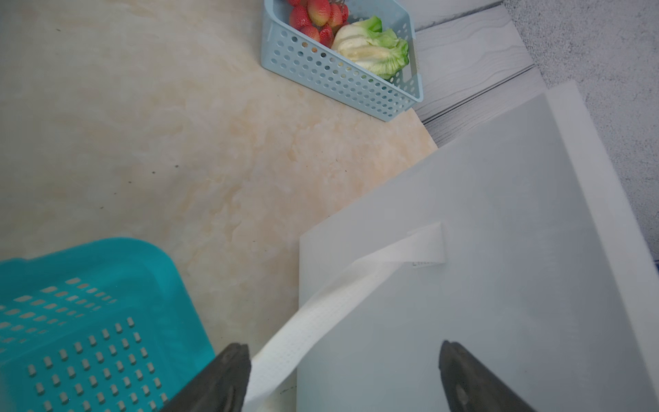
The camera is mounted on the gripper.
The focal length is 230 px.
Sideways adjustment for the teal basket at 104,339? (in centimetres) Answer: 20.5 to the left
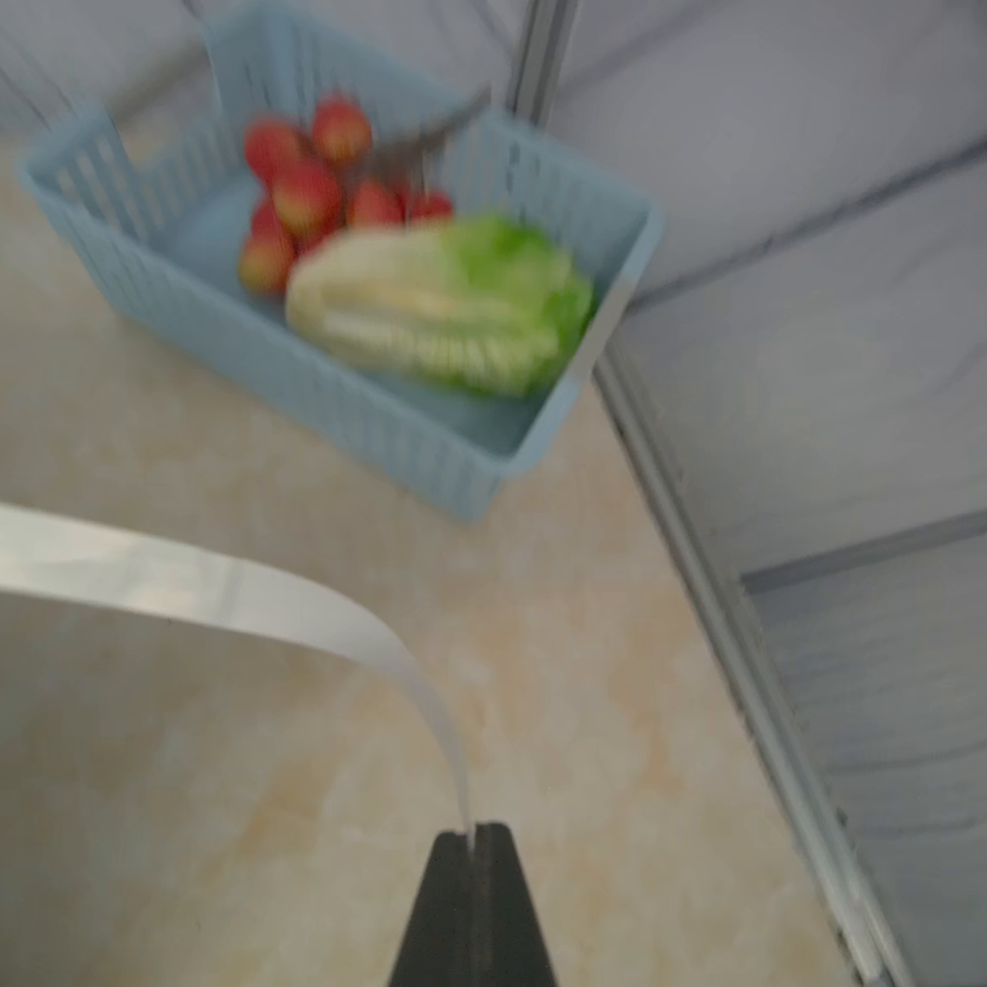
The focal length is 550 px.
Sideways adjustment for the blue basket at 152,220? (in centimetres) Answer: 18.4 to the left
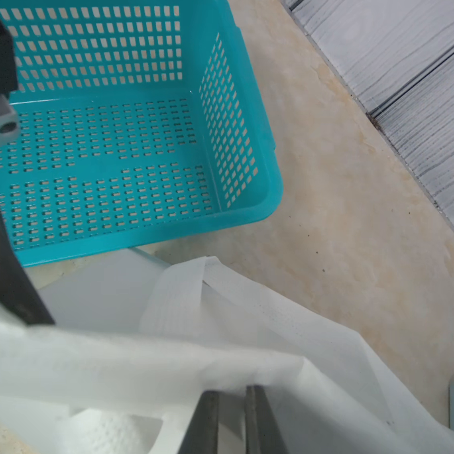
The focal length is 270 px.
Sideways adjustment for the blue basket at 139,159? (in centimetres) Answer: 11.3 to the left
